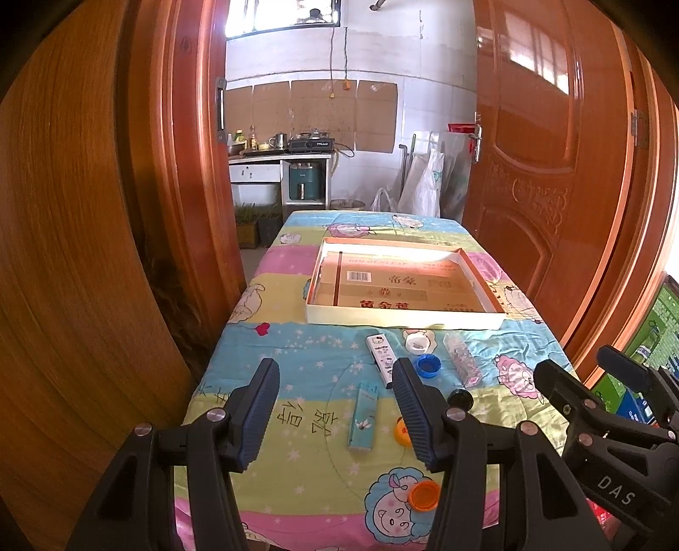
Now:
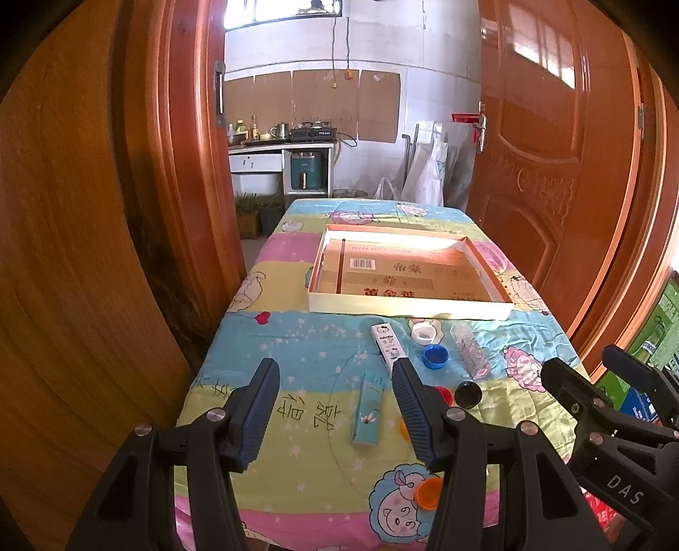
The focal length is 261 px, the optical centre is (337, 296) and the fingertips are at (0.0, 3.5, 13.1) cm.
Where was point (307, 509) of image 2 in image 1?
[306, 510]
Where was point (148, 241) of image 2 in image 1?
[151, 256]
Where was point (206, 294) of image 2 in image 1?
[208, 305]
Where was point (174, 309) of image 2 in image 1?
[176, 319]
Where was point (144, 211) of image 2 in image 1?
[147, 226]
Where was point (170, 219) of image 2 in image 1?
[173, 233]
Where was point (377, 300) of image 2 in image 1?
[373, 311]
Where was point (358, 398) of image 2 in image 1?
[353, 406]
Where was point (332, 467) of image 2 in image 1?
[329, 470]
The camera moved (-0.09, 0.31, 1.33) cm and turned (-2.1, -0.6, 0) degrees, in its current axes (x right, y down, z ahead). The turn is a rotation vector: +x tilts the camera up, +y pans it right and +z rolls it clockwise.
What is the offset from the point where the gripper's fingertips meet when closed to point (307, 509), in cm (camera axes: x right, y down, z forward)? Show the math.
Match in image 1: (306, 510)
Lens distortion: too large to triangulate
Estimated depth ≈ 15.8 cm
Right of the camera ≈ -2.4 cm
Down from the camera ≈ 17.3 cm
From the fingertips = (right, down, depth) - fingertips = (-2.4, 17.3, 15.8) - (0.0, 3.5, 13.1) = (-2.4, 13.8, 2.7) cm
Would closing now pinch that exact spot? no
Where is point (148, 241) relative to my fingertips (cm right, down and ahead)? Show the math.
Match in image 1: (151, 256)
Lens distortion: too large to triangulate
Estimated depth ≈ 24.1 cm
Right of the camera ≈ -22.0 cm
Down from the camera ≈ -6.5 cm
From the fingertips = (right, down, depth) - fingertips = (-22.0, -6.5, 24.1) - (0.0, 3.5, 13.1) = (-22.0, -10.0, 11.0) cm
Would closing now pinch that exact spot? no
